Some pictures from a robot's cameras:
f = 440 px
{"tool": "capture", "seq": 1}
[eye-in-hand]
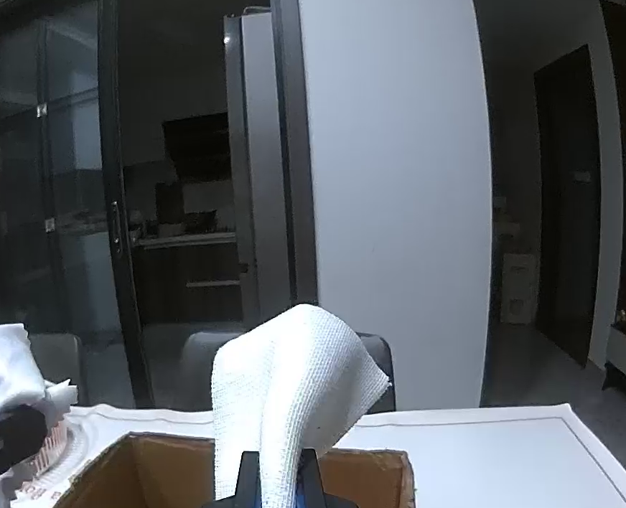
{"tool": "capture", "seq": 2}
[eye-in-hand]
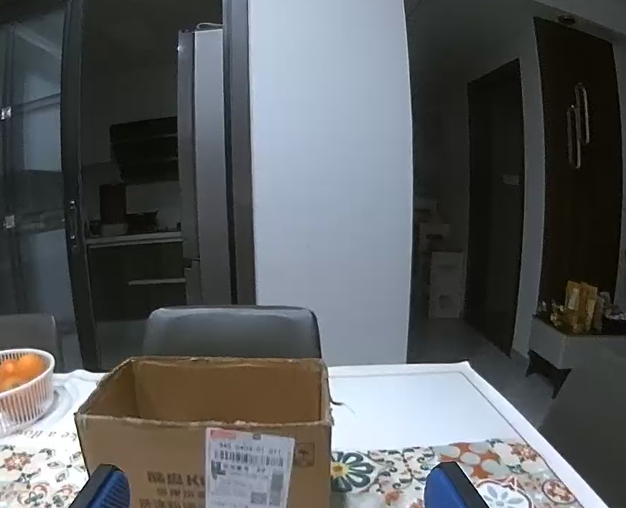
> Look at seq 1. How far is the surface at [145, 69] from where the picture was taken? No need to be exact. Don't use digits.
Three hundred thirty-four centimetres.
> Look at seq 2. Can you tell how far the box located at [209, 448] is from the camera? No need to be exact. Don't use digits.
Thirty-three centimetres.
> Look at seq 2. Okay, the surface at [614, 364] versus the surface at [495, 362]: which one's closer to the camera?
The surface at [614, 364].
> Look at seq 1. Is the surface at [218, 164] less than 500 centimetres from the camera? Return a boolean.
True
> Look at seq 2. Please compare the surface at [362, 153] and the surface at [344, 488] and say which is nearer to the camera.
The surface at [344, 488].
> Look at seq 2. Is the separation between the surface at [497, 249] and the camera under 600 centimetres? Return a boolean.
True
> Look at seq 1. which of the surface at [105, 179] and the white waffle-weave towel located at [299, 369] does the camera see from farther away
The surface at [105, 179].
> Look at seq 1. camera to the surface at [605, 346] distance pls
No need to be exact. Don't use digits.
Two hundred sixteen centimetres.
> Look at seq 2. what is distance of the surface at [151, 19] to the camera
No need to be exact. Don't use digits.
Two hundred thirty-nine centimetres.
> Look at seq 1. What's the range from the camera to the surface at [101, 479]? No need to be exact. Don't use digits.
Twenty-seven centimetres.
